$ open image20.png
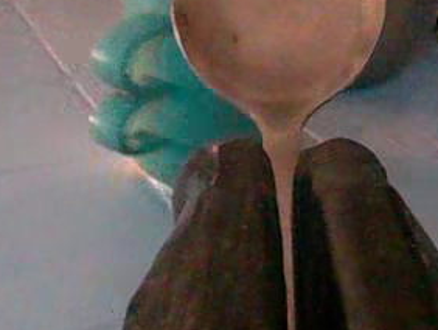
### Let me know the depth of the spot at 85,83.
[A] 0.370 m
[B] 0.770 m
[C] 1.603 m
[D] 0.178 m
A

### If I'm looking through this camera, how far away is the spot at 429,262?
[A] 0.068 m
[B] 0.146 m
A

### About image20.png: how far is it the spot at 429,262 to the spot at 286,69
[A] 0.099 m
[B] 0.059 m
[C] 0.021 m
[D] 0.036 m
B

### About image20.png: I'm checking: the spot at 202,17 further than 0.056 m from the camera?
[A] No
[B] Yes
B

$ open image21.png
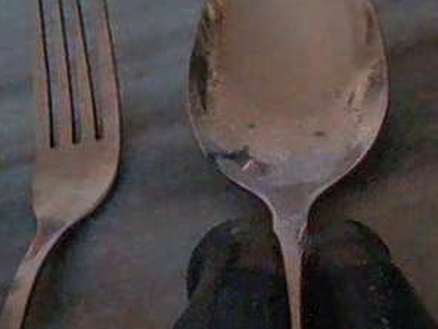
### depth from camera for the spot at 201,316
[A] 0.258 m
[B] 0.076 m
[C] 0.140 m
B

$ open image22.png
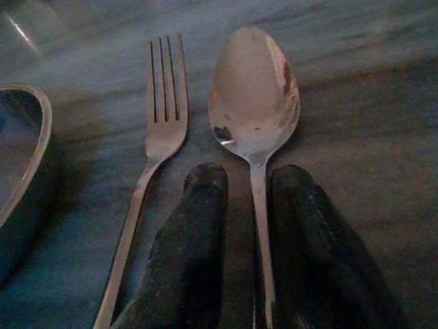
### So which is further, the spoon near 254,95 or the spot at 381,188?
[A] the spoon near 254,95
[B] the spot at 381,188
A

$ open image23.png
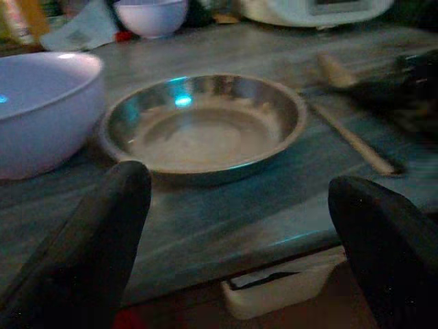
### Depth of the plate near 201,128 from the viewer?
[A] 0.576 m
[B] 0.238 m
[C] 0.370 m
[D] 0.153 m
B

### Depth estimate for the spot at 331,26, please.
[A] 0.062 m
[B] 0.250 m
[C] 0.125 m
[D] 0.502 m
D

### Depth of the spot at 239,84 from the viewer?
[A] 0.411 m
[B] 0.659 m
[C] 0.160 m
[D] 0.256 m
D

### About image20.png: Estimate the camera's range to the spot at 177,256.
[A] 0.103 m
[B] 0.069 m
B

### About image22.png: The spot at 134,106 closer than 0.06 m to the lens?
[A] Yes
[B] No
B

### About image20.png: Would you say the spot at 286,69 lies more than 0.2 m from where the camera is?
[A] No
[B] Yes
A

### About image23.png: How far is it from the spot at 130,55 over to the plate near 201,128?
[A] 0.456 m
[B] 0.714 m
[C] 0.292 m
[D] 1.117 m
C

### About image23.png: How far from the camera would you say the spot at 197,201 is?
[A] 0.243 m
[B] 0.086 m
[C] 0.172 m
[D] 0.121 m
C

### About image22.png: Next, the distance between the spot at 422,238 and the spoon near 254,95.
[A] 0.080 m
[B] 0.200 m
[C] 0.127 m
A

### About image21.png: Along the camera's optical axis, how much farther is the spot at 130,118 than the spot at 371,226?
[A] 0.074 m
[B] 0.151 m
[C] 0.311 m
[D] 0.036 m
D

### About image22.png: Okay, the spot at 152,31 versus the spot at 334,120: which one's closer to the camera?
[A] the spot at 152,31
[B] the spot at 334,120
B

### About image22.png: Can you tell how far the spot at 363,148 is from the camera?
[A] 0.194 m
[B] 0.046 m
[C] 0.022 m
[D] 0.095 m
D

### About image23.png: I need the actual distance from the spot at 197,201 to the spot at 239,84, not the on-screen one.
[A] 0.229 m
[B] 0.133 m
B

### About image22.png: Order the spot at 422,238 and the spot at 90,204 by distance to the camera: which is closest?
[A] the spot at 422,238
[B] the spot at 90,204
A

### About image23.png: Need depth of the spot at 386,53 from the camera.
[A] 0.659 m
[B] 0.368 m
B

